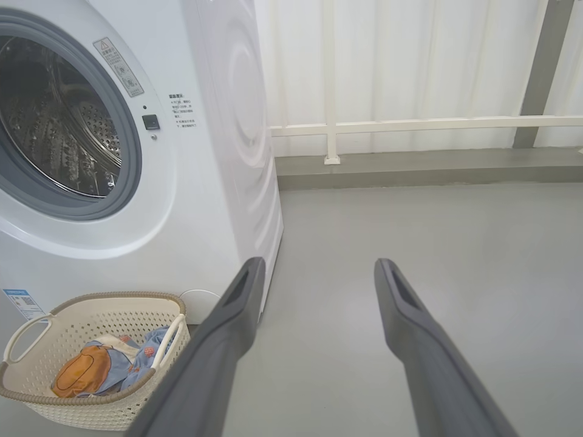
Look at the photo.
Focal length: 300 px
* **the white railing seen at (469, 124) range from camera:** 1267 millimeters
* **the white washing machine seen at (207, 182) range from camera:** 510 millimeters
* **the raised grey kerb seen at (469, 167) range from camera:** 1249 millimeters
* **the cream basket seen at (44, 339) range from camera:** 585 millimeters
* **the spot at (337, 235) range from camera:** 1017 millimeters
* **the clothes seen at (98, 370) range from camera:** 563 millimeters
